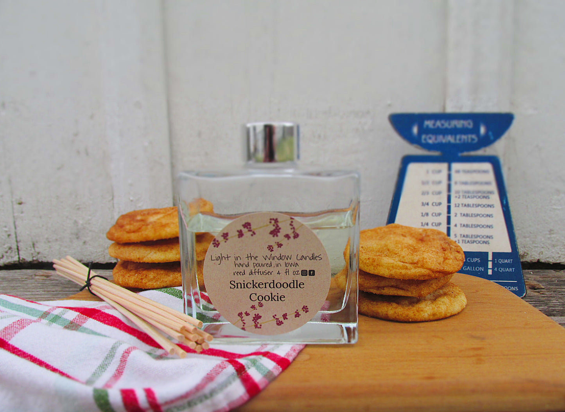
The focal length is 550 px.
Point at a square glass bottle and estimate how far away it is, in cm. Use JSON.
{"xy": [271, 246], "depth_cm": 24.5}
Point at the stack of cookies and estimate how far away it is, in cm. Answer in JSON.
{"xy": [408, 274], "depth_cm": 26.4}
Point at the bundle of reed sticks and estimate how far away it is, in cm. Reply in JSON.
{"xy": [140, 310], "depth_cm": 26.4}
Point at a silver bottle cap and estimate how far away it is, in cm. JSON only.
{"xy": [271, 142], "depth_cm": 24.5}
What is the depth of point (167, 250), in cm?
32.3
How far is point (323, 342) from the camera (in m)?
0.25
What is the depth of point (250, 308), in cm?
25.0
